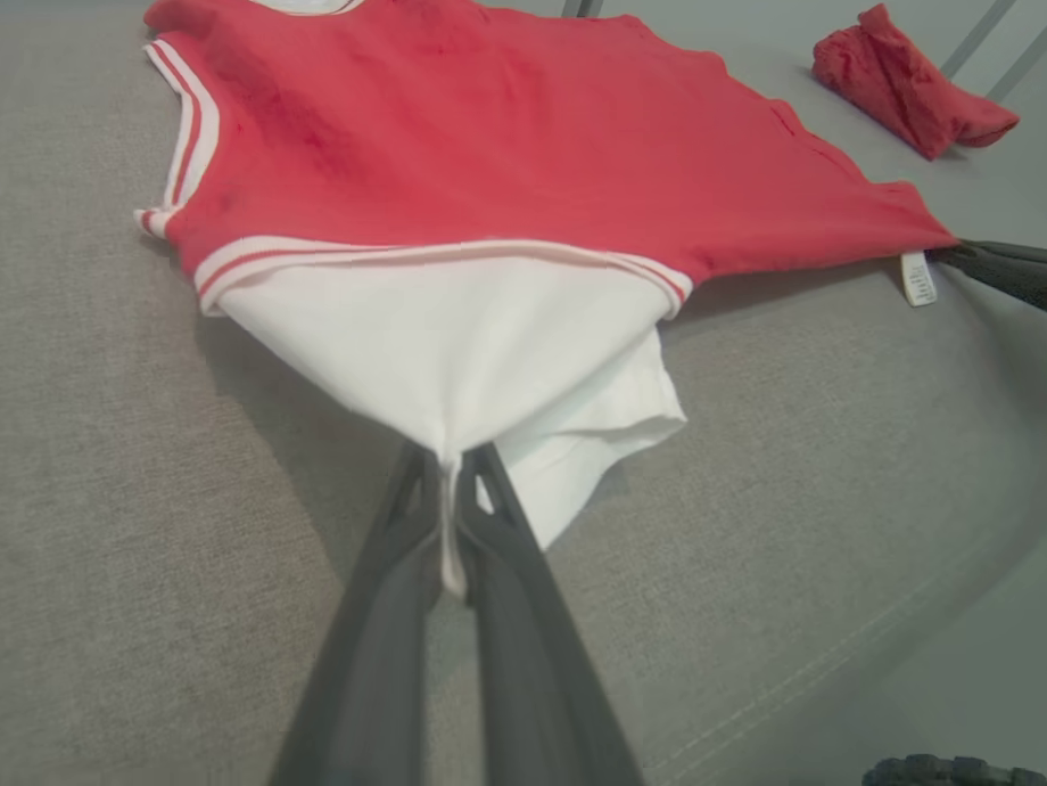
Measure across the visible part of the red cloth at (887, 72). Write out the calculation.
Physical size ≈ 15.3 cm
Edge pixels: (837, 31), (976, 146)
Size in pixels = √((976 - 837)² + (146 - 31)²) = 180 px
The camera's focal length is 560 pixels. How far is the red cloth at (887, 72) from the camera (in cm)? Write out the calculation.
Distance from the camera = focal length × physical size / size in pixels = 560 × 15.3 / 180 = 47.6 cm
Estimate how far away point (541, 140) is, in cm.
28.6
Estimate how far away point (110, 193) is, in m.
0.208
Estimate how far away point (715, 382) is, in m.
0.229
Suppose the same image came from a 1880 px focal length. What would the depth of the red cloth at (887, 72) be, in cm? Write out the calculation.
Distance from the camera = focal length × physical size / size in pixels = 1880 × 15.3 / 180 = 159.8 cm
